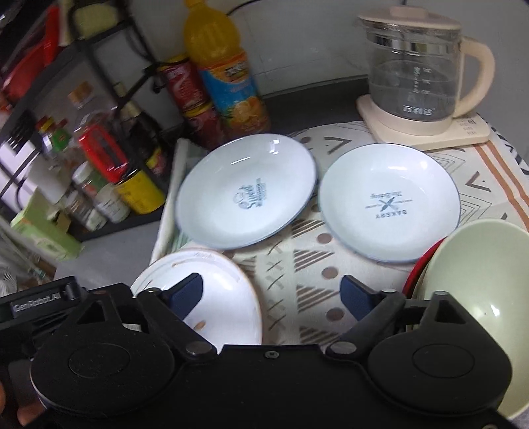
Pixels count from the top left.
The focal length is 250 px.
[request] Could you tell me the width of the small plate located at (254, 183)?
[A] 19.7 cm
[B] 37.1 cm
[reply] [A] 19.7 cm
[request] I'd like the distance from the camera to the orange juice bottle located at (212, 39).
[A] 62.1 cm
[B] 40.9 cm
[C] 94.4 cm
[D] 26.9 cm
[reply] [D] 26.9 cm
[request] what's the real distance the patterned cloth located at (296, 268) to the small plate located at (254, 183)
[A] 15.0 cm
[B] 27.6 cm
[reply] [A] 15.0 cm
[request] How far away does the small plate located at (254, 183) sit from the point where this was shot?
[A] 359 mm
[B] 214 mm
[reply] [A] 359 mm
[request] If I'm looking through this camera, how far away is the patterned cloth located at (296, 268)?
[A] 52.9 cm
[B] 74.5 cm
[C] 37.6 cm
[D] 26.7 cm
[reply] [D] 26.7 cm
